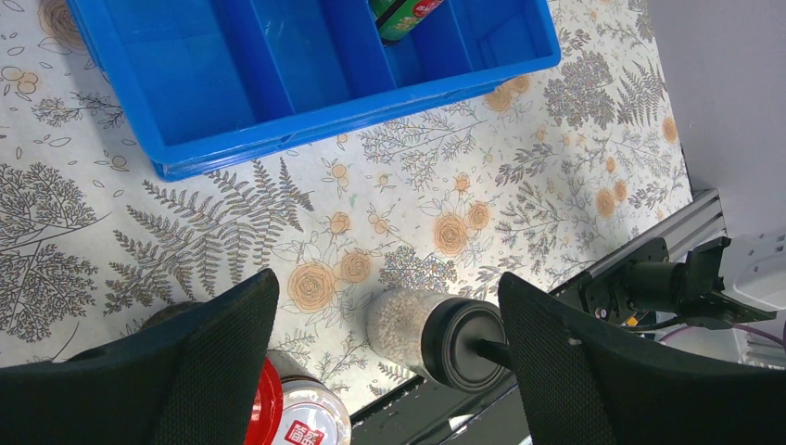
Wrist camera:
If the hand keeps moving straight where it points, how far until the fingertips are level with the blue tray seen at (247,78)? A rough figure will do.
195 mm
My fingers vs the blue tray seen at (247,78): how far apart, left to right? A rough figure will do.
Left 109 mm
